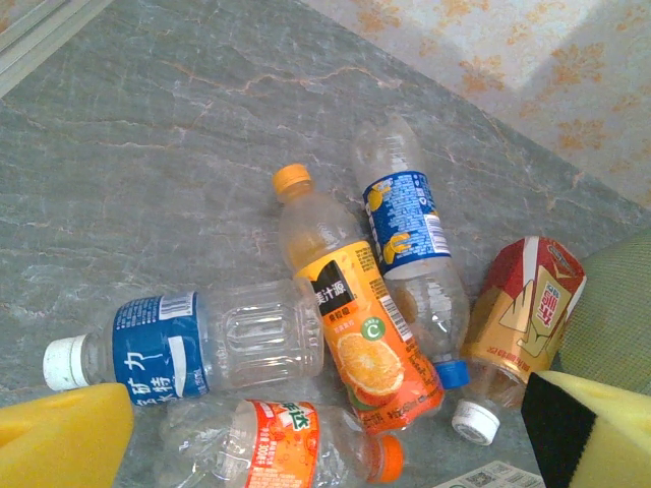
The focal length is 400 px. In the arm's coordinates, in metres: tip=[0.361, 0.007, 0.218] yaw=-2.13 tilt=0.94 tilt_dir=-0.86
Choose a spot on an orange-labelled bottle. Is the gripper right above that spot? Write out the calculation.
Orange-labelled bottle: at (293, 447)
Where the gripper would land: (227, 413)
Offset right in the image ~ 0.039 m
Offset up in the image ~ -0.018 m
Image right, in the arm's axes = (cos(yaw), sin(yaw)) = (cos(-2.13), sin(-2.13)) = (-0.531, -0.848)
Image up, in the arm's axes = (-sin(yaw), cos(yaw)) = (0.848, -0.531)
Move = offset right * image right + offset up * image up = 0.039 * (-0.531, -0.848) + (-0.018) * (0.848, -0.531) = (-0.036, -0.024) m
Goal = tip + move = (0.361, 0.007) + (-0.036, -0.024) = (0.325, -0.017) m
Distance to move = sqrt((-0.036)**2 + (-0.024)**2) = 0.043 m
Lined up (within 0.02 m)? 0.043 >= 0.02, so no
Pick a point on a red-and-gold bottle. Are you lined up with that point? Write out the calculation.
Red-and-gold bottle: at (521, 310)
Where the gripper would land: (227, 413)
Offset right in the image ~ 0.219 m
Offset up in the image ~ 0.074 m
Image right, in the arm's axes = (cos(yaw), sin(yaw)) = (cos(-2.13), sin(-2.13)) = (-0.531, -0.848)
Image up, in the arm's axes = (-sin(yaw), cos(yaw)) = (0.848, -0.531)
Move = offset right * image right + offset up * image up = 0.219 * (-0.531, -0.848) + 0.074 * (0.848, -0.531) = (-0.054, -0.225) m
Goal = tip + move = (0.361, 0.007) + (-0.054, -0.225) = (0.307, -0.218) m
Distance to move = sqrt((-0.054)**2 + (-0.225)**2) = 0.231 m
Lined up (within 0.02 m)? 0.231 >= 0.02, so no
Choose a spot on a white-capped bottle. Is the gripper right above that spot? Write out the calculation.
White-capped bottle: at (194, 349)
Where the gripper would land: (227, 413)
Offset right in the image ~ -0.023 m
Offset up in the image ~ 0.033 m
Image right, in the arm's axes = (cos(yaw), sin(yaw)) = (cos(-2.13), sin(-2.13)) = (-0.531, -0.848)
Image up, in the arm's axes = (-sin(yaw), cos(yaw)) = (0.848, -0.531)
Move = offset right * image right + offset up * image up = -0.023 * (-0.531, -0.848) + 0.033 * (0.848, -0.531) = (0.040, 0.002) m
Goal = tip + move = (0.361, 0.007) + (0.040, 0.002) = (0.401, 0.009) m
Distance to move = sqrt(0.040**2 + 0.002**2) = 0.040 m
Lined up (within 0.02 m)? 0.040 >= 0.02, so no
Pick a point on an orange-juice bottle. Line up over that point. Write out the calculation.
Orange-juice bottle: at (355, 329)
Where the gripper would land: (227, 413)
Offset right in the image ~ 0.080 m
Offset up in the image ~ 0.053 m
Image right, in the arm's axes = (cos(yaw), sin(yaw)) = (cos(-2.13), sin(-2.13)) = (-0.531, -0.848)
Image up, in the arm's axes = (-sin(yaw), cos(yaw)) = (0.848, -0.531)
Move = offset right * image right + offset up * image up = 0.080 * (-0.531, -0.848) + 0.053 * (0.848, -0.531) = (0.002, -0.096) m
Goal = tip + move = (0.361, 0.007) + (0.002, -0.096) = (0.363, -0.089) m
Distance to move = sqrt(0.002**2 + (-0.096)**2) = 0.096 m
Lined up before the move (within 0.02 m)? 0.096 >= 0.02, so no
